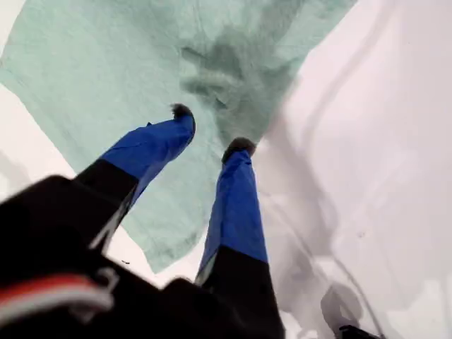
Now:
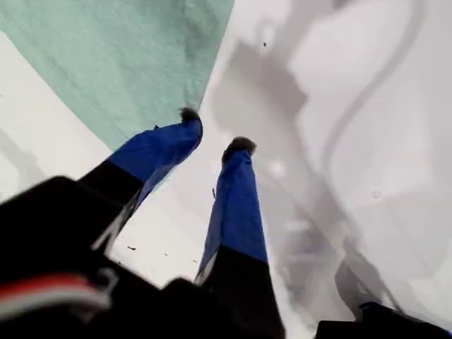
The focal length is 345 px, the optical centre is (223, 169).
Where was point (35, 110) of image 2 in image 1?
[26, 128]
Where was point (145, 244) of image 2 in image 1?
[139, 262]
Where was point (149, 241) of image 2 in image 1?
[142, 259]
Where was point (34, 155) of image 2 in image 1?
[24, 171]
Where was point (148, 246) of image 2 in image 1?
[141, 264]
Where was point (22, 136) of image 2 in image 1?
[12, 152]
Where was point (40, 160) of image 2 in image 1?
[31, 176]
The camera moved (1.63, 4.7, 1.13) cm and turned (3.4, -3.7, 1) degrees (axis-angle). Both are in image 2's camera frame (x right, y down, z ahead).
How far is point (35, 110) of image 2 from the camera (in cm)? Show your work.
In image 1: (26, 128)
Lens distortion: small
With the camera's turn undone = (26, 128) rotated by (-3.4, 3.7, -1) degrees = (55, 153)
Shift in y = 153 - 110 = 43 px
Pixels from centre = 153 - 169 = -16 px
Depth = (focal length × move down - pixels from centre × move ahead) / shift = (345 × 4.7 - (-16) × 1.13) / 43 = (1621.5 - (-18.08)) / 43 = 1639.58 / 43 = 38.1 cm
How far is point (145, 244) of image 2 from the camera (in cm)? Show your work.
In image 1: (139, 262)
Lens distortion: small
With the camera's turn undone = (139, 262) rotated by (-3.4, 3.7, -1) degrees = (163, 284)
Shift in y = 284 - 244 = 40 px
Pixels from centre = 284 - 169 = 115 px
Depth = (focal length × move down - pixels from centre × move ahead) / shift = (345 × 4.7 - 115 × 1.13) / 40 = (1621.5 - 129.95) / 40 = 1491.55 / 40 = 37.3 cm
